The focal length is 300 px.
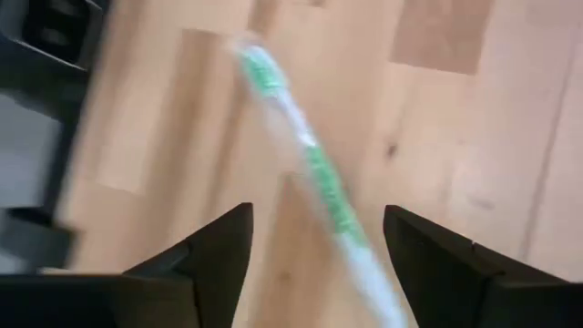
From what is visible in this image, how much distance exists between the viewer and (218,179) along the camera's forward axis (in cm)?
17.5

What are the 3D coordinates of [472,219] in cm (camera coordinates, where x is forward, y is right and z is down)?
(15.3, 9.4, 2.8)

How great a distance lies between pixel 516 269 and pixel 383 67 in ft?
0.421

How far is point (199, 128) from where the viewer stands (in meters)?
0.179

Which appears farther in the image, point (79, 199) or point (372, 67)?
point (79, 199)

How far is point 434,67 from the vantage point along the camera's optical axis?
0.160 metres

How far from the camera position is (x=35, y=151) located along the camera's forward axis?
19.5 centimetres

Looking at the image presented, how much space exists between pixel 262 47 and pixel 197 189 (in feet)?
0.307

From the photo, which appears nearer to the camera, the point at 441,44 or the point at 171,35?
the point at 441,44

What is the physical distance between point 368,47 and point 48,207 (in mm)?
225

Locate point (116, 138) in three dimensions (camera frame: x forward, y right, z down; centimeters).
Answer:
(18.7, -11.2, -1.6)

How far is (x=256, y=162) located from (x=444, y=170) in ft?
0.339

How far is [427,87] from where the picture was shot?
16.0 centimetres

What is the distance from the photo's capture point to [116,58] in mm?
191

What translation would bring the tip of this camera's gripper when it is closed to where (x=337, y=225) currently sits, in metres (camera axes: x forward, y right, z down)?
(0.054, 0.015, 0.015)

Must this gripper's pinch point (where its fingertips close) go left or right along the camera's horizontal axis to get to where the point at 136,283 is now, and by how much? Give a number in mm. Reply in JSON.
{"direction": "left", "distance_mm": 32}

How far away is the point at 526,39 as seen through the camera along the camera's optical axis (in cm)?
15.4

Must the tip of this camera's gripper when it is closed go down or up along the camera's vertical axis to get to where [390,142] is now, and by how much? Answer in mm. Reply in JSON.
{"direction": "up", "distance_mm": 31}

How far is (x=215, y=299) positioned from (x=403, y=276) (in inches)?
2.25

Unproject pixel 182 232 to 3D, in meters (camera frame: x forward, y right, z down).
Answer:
(0.176, -0.065, 0.041)

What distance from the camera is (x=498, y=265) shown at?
6.2 cm

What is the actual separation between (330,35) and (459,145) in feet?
0.309

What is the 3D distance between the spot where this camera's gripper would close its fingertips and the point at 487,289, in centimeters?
5.9

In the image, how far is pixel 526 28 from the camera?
15.5 centimetres

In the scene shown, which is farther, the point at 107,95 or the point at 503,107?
the point at 107,95
